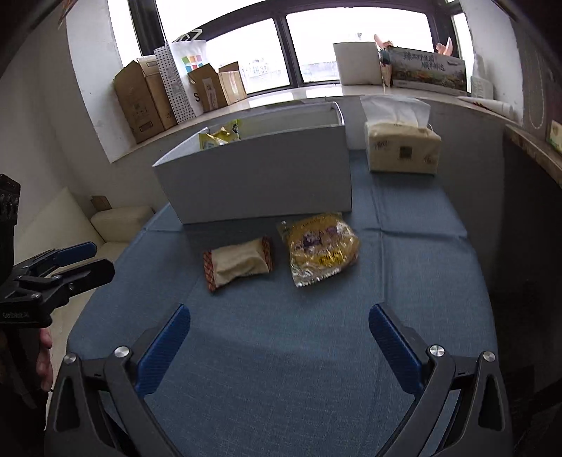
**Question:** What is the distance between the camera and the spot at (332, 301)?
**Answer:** 19.3 cm.

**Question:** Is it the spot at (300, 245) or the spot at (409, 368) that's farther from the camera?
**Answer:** The spot at (300, 245).

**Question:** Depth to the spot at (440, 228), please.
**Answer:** 21.8 cm.

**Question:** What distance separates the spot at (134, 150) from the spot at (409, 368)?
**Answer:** 91.3 cm.

